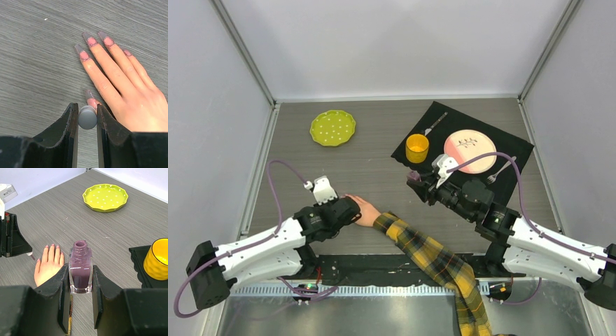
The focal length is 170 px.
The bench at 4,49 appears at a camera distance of 7.9 in.
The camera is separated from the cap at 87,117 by 5.2 in.
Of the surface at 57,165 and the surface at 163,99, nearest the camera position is the surface at 57,165.
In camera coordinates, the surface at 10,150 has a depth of 1.3 in.
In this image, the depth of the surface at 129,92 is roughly 7.7 in.
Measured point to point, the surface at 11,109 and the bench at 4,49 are 2.8 in apart.
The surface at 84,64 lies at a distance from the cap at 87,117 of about 3.2 in.
